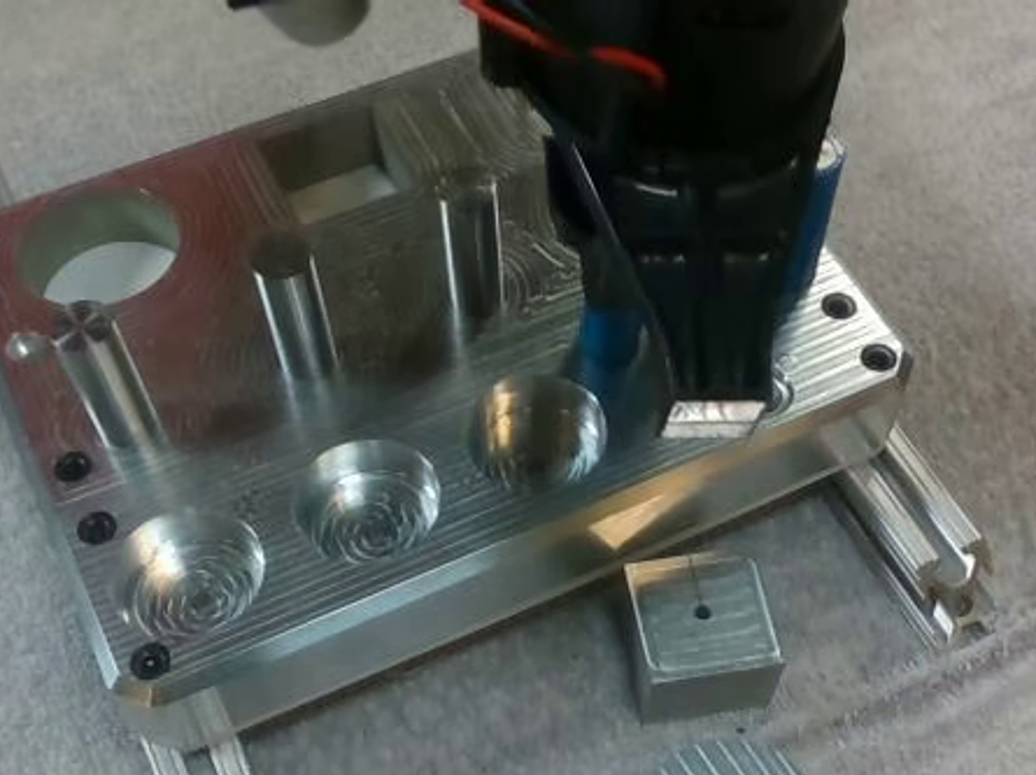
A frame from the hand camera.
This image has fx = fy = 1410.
distance from camera to the square block (centimeters)? Just the number. 40.3
Find the true width of the square block. Measure in centimeters. Just the number. 4.1
